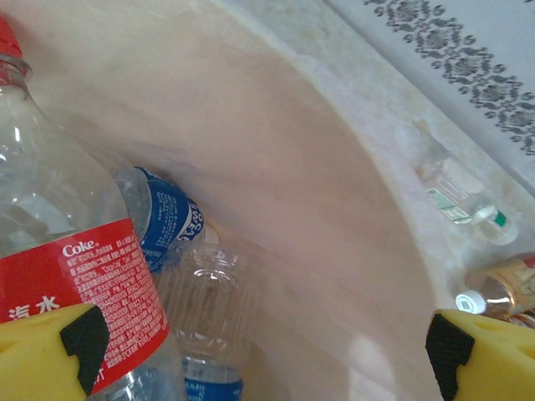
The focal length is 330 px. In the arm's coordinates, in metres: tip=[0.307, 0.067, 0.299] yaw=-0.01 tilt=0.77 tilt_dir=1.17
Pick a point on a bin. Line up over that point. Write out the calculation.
Bin: at (261, 104)
Spot straight below the gripper: (171, 294)
Error right in the picture ≈ 0.002 m
Error up in the picture ≈ 0.076 m
Picture right, in the arm's axes = (cos(yaw), sin(yaw)) = (cos(-0.01), sin(-0.01)) = (1.000, -0.010)
Picture up, in the arm's axes = (-sin(yaw), cos(yaw)) = (0.010, 1.000)
Move = error right × picture right + error up × picture up = 0.002 × (1.000, -0.010) + 0.076 × (0.010, 1.000) = (0.003, 0.076) m
Target = tip + move = (0.307, 0.067) + (0.003, 0.076) = (0.310, 0.143) m
Length of the move = √(0.003² + 0.076²) = 0.076 m
Lined up to begin with (within 0.02 m)? 0.076 ≥ 0.02, so no
